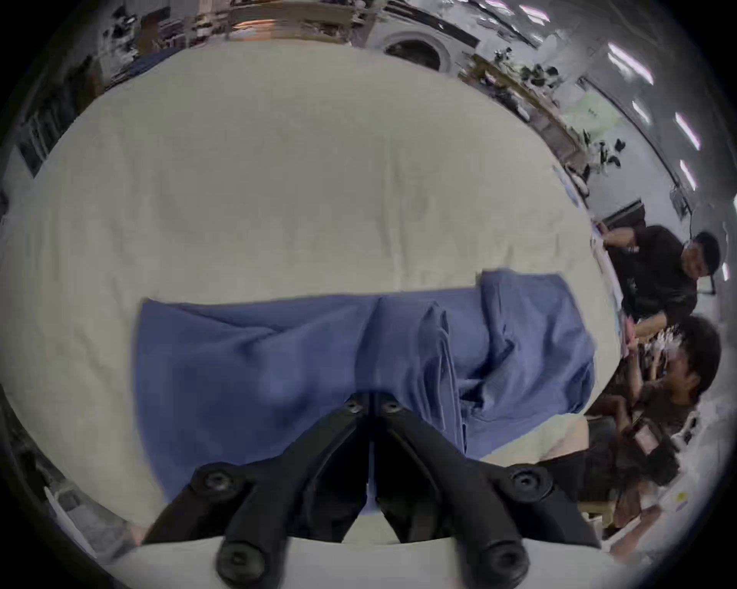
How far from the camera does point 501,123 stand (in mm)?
450
